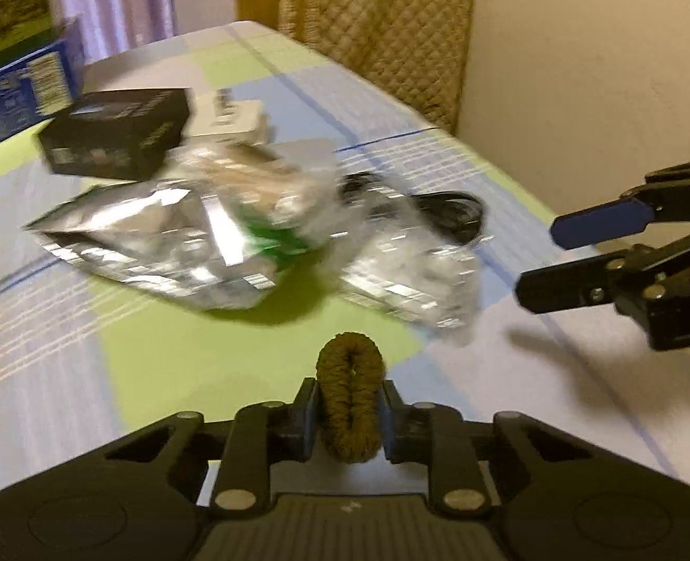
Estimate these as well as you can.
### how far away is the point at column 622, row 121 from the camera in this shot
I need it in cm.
Roughly 51.8 centimetres from the viewpoint.

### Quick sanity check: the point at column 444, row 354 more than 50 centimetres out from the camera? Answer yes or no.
No.

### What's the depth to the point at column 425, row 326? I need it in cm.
The depth is 19.9 centimetres.

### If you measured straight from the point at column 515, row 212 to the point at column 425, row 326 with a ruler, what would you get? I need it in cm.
roughly 12.9 centimetres

